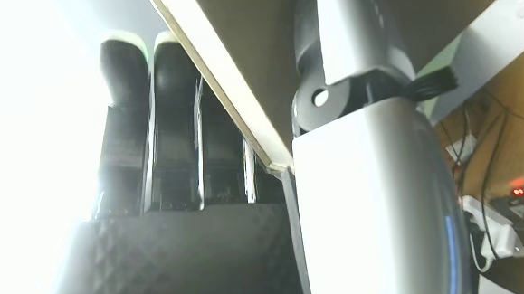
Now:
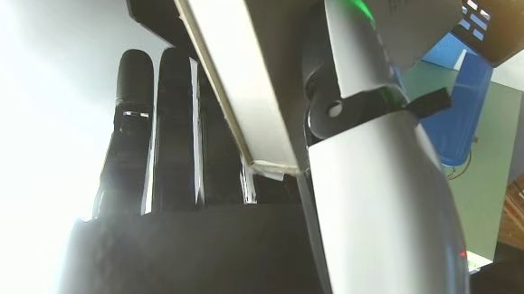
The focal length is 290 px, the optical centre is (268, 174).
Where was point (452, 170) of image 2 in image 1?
hidden
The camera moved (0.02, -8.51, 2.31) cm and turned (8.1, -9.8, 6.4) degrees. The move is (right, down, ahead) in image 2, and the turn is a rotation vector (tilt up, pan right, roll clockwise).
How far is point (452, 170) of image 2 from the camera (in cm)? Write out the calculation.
Match in image 1: hidden, so can't triangulate
Depth ~ 28.6 cm
